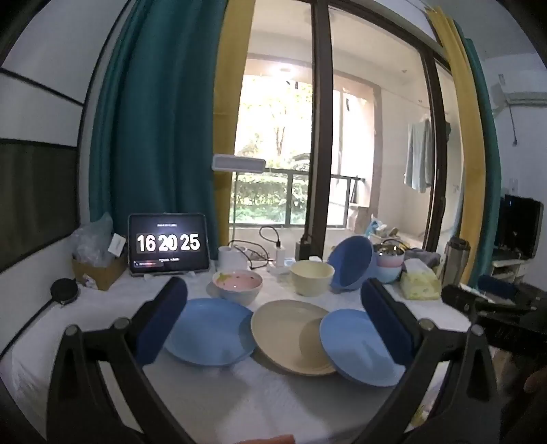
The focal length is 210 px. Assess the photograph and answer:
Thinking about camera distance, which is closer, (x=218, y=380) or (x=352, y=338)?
(x=218, y=380)

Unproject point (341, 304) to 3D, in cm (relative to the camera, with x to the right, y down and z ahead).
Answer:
(17.3, 21.0, 47.1)

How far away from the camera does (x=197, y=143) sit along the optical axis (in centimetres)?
54.9

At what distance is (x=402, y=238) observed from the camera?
7.113 feet

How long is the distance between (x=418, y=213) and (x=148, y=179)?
282.5 centimetres

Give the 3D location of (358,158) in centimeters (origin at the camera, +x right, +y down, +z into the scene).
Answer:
(108.8, -77.2, 238.0)

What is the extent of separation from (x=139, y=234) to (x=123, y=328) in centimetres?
55.7

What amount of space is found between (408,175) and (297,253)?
183.5 centimetres

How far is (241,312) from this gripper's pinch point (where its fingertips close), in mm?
313

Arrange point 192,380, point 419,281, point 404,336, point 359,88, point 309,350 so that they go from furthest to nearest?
point 359,88
point 419,281
point 309,350
point 192,380
point 404,336

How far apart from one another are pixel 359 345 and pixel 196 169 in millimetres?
597

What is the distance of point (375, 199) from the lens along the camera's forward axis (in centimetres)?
235.7

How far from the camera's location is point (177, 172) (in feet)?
1.936

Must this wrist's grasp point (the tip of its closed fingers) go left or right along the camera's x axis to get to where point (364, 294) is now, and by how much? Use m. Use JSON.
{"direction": "right", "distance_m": 0.052}

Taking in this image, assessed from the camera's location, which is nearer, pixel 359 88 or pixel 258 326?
pixel 258 326

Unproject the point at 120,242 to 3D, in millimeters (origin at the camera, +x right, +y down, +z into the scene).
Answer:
(-383, 55, 428)

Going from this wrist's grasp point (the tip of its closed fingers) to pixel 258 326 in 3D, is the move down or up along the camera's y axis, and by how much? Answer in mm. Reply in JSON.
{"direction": "down", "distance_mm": 146}

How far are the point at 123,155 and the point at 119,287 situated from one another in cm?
39.4

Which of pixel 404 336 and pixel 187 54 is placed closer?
pixel 404 336

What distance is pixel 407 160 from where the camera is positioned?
1.797 meters

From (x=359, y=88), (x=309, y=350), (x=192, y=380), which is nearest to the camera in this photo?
(x=192, y=380)

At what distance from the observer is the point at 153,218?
21.74 inches

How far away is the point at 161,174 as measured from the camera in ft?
1.897

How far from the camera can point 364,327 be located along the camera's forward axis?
0.339m

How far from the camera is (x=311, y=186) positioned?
0.823m

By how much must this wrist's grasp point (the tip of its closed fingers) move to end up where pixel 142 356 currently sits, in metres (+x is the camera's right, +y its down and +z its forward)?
(-0.051, 0.019, -0.072)

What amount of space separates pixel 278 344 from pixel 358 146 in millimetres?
2546
